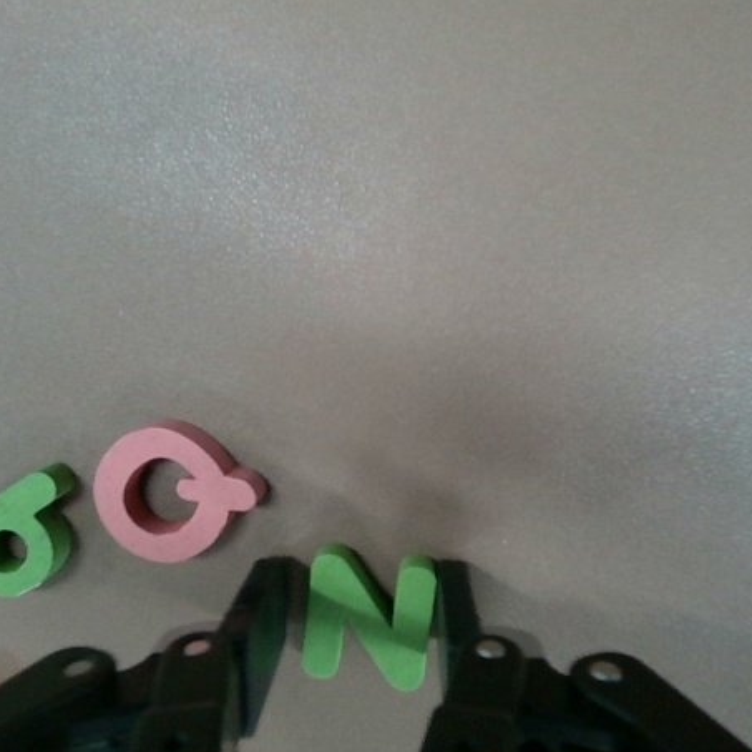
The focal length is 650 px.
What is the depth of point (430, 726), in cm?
8.9
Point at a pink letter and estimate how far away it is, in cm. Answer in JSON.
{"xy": [223, 487], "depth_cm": 14.9}
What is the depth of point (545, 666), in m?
0.121
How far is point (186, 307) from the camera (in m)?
0.152
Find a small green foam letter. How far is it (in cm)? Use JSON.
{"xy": [20, 512], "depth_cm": 15.4}
